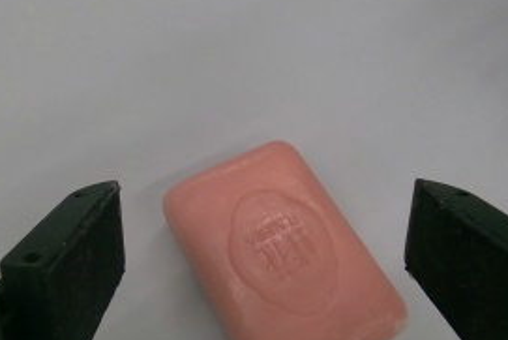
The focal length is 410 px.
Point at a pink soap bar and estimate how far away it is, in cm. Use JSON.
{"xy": [304, 297], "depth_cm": 12.4}
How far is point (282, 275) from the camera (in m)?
0.127
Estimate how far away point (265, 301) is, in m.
0.123
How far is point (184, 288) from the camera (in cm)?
15.1
